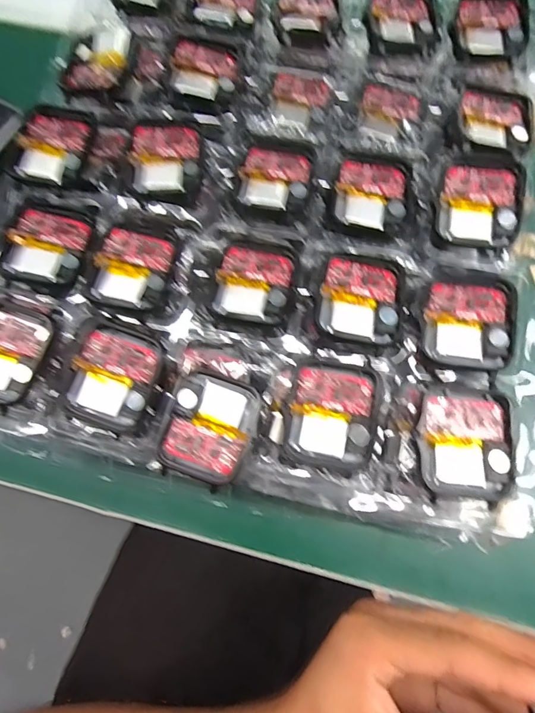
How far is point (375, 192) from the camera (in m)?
0.20
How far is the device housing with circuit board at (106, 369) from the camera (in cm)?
18.4
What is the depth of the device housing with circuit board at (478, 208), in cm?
19.7
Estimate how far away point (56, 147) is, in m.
0.21
